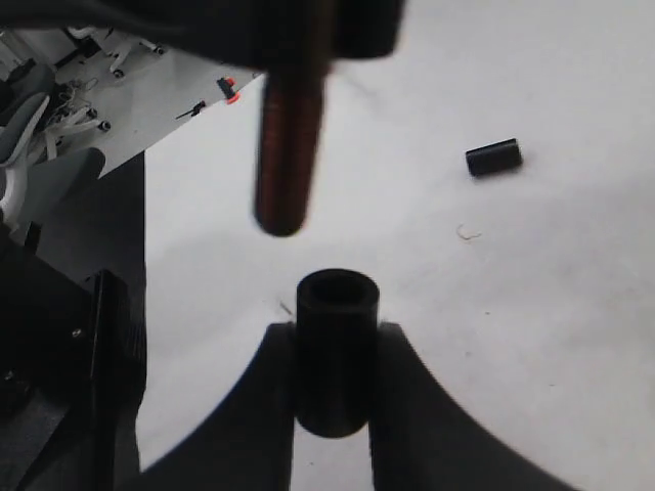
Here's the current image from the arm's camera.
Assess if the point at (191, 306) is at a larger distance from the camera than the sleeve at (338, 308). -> yes
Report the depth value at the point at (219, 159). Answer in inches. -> Estimated at 21 inches.
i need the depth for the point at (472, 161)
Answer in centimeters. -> Close to 33 centimeters.
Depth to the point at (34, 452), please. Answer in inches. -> 15 inches from the camera.
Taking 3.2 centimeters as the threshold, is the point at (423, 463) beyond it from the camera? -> yes
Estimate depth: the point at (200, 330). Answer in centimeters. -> About 37 centimeters.
